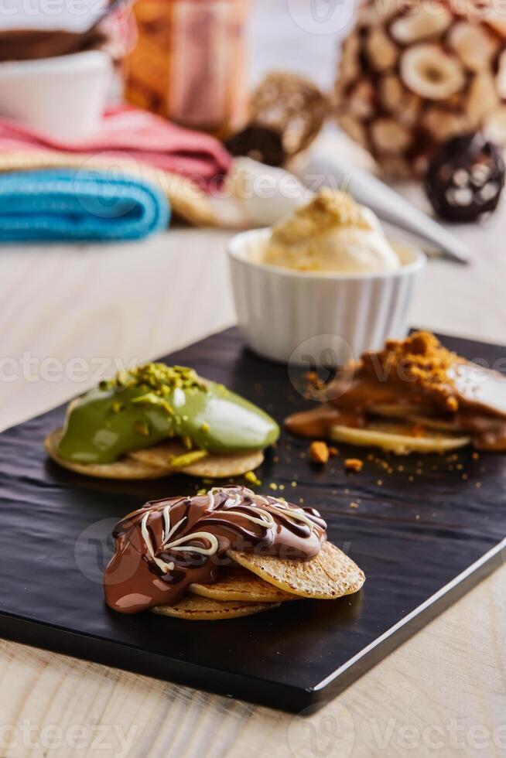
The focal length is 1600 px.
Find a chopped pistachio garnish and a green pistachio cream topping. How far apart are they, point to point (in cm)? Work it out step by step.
Chopped pistachio garnish: at (156, 378), depth ~ 61.8 cm
Green pistachio cream topping: at (163, 417), depth ~ 60.5 cm
Difference across the image ~ 1.5 cm
Depth difference = 61.8 - 60.5 = 1.3 cm
Total distance = sqrt(difference across the image**2 + depth difference**2) = sqrt(1.5**2 + 1.3**2) = 2.0 cm
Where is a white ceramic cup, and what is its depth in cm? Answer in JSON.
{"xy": [318, 305], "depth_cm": 72.3}
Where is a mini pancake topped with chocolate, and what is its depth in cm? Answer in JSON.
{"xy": [224, 556], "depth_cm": 51.7}
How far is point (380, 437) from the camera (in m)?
0.640
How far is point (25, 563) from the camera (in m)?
0.539
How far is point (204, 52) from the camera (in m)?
1.060
